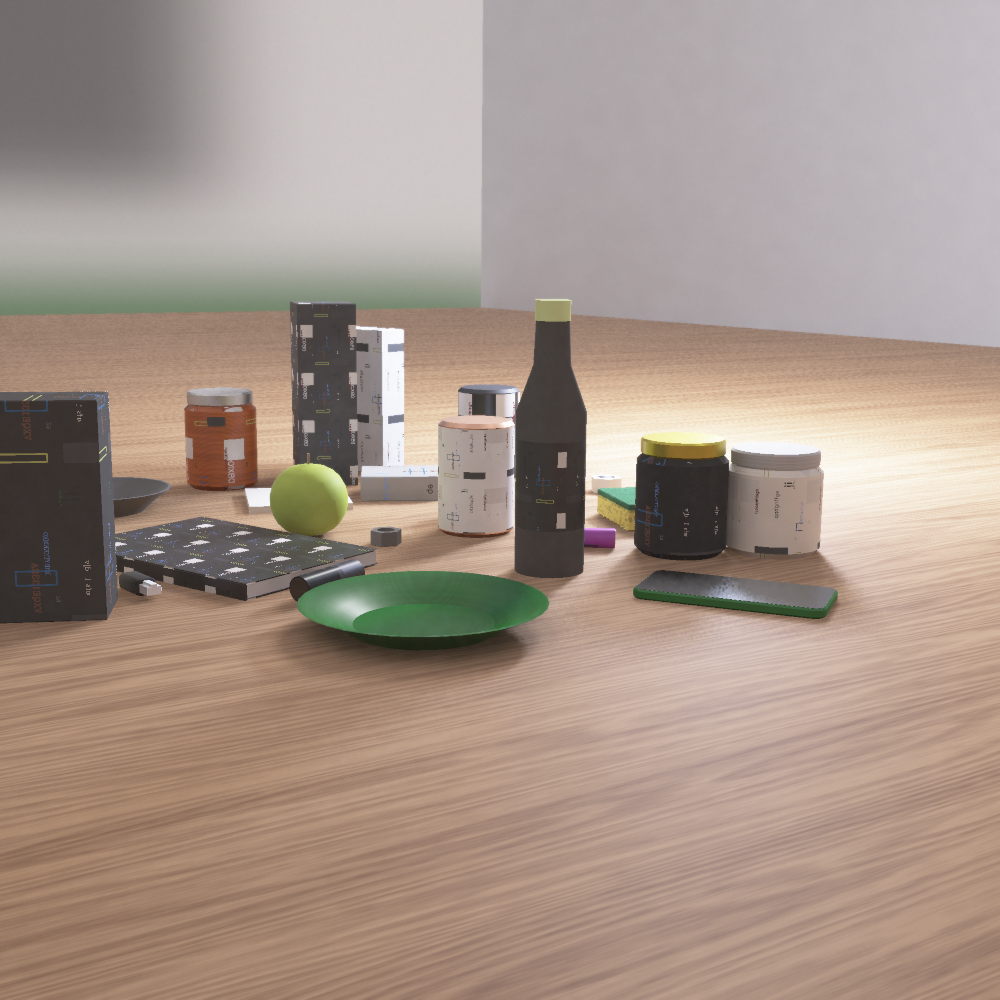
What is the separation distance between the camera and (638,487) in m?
1.183

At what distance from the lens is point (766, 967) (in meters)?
0.503

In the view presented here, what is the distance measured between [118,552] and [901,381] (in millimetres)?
2135

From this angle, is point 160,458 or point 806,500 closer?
point 806,500

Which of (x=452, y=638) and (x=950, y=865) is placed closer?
(x=950, y=865)

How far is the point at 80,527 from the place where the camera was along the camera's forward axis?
3.113 ft

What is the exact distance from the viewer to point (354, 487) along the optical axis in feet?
4.974

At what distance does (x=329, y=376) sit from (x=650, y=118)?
4092mm

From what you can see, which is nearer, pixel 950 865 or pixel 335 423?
pixel 950 865

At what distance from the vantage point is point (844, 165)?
14.507ft

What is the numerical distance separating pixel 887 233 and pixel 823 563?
11.192ft

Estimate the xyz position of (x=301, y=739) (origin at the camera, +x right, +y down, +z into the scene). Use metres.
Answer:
(-0.111, 0.134, 0.733)

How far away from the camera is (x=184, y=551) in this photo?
3.695ft

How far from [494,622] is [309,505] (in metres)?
0.329

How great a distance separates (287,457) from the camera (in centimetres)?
173.1

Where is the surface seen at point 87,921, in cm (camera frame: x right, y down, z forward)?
(-16.8, 17.2, 53.3)

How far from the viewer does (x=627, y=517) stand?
4.220 feet
